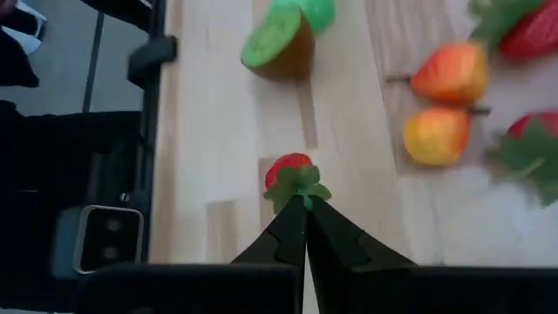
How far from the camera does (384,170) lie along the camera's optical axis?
0.536 feet

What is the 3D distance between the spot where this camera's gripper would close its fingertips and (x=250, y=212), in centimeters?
8.9

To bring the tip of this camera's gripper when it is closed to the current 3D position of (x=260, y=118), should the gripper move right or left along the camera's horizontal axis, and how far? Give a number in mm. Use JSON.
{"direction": "left", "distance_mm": 24}

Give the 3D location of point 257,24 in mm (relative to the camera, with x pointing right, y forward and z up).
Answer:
(-18, 232, 109)

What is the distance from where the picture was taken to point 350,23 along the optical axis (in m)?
0.20

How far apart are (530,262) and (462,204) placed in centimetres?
3.5

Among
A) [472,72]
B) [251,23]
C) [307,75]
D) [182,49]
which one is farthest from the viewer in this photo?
[182,49]

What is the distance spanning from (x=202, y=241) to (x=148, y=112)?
5.21 inches

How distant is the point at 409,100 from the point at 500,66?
0.05 m

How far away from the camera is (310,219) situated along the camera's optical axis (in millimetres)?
87

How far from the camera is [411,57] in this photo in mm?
174

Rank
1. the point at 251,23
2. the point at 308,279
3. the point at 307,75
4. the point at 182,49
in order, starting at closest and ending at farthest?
the point at 308,279, the point at 307,75, the point at 251,23, the point at 182,49

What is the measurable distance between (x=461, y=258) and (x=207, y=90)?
0.682 feet

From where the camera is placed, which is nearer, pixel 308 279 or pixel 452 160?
pixel 452 160

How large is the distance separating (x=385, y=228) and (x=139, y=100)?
0.786 ft

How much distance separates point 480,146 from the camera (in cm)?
14.7

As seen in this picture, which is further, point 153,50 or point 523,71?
point 153,50

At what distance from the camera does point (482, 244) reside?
0.14 meters

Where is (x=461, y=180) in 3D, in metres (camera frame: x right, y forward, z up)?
(0.095, 0.147, -0.012)

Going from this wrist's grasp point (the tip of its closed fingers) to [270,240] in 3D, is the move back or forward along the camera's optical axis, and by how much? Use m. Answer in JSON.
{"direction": "back", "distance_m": 0.041}

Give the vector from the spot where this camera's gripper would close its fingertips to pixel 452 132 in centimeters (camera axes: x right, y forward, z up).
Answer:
(7.0, 2.2, 3.0)

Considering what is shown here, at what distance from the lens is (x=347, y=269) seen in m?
0.06

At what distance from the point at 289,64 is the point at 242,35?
0.269 ft

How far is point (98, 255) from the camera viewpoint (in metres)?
0.18

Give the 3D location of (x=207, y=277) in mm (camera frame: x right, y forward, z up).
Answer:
(-9, 35, -15)

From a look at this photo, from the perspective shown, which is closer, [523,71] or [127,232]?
[523,71]

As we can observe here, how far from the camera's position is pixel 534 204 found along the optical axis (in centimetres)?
13.3
